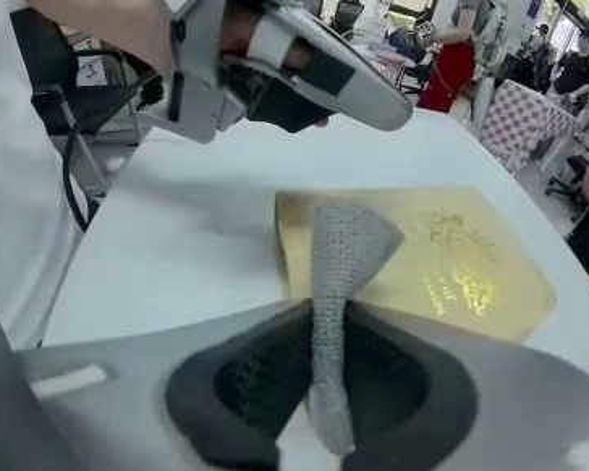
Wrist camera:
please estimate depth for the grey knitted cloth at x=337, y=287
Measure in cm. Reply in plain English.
About 10.1 cm from the camera.
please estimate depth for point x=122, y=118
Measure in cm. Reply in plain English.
About 169.3 cm from the camera.
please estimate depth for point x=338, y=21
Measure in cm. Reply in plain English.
About 261.6 cm from the camera.
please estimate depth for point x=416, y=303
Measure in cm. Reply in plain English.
About 14.9 cm from the camera.
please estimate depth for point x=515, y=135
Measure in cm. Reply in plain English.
About 167.3 cm from the camera.
